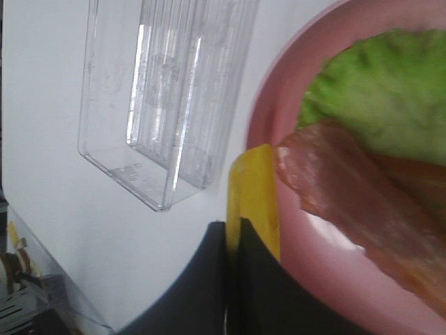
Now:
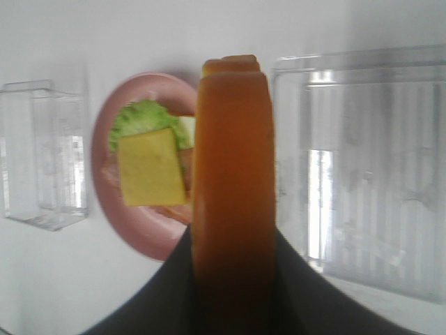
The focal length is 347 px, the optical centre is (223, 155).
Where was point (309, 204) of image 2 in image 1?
out of view
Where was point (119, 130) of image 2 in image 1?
[335, 82]
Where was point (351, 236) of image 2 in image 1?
out of view
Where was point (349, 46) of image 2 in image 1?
out of view
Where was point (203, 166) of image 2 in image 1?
moved
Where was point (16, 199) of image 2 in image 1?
[98, 125]
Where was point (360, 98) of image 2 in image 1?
out of view
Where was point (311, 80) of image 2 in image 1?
out of view
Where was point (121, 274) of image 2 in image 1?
hidden
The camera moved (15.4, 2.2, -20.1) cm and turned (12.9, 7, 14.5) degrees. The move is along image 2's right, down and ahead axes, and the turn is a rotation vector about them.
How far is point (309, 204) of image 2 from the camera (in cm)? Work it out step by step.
Match in image 1: out of view, so can't triangulate
Depth ≈ 32.4 cm
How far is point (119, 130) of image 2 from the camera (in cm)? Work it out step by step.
Match in image 1: (335, 82)
Lens distortion: small
Corrected for the turn = (335, 82) rotated by (-12.9, -7, -14.5) degrees = (277, 142)
Disparity in x = 277 - 119 = 158 px
Pixels from centre = 277 - 223 = 54 px
Depth = (focal length * move right - pixels from centre * move ahead) / disparity = (347 * 15.4 - 54 * (-20.1)) / 158 = (5343.8 - (-1085.4)) / 158 = 6429.2 / 158 = 40.7 cm
